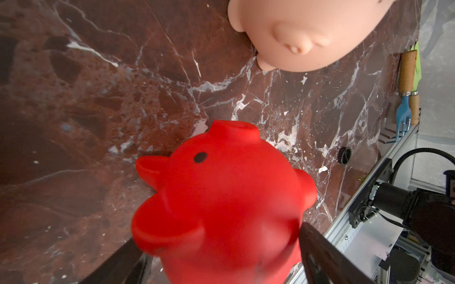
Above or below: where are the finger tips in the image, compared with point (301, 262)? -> above
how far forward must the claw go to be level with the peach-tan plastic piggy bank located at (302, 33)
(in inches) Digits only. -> 2.0
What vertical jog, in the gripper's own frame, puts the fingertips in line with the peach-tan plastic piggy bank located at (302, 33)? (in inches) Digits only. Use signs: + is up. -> 3.9
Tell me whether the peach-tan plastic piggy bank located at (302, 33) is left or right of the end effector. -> right
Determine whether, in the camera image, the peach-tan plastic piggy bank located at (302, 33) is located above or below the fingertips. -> above
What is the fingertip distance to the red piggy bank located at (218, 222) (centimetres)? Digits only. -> 3.1
